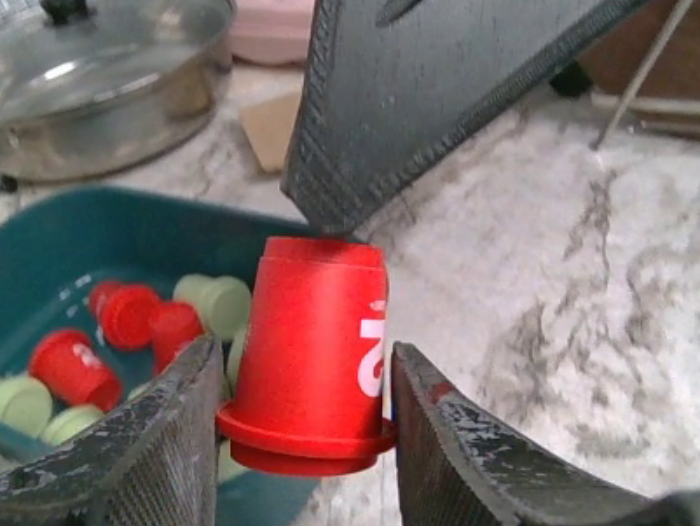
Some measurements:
camera distance difference the spot at pixel (603, 310) vs the red capsule at (311, 350): 24 cm
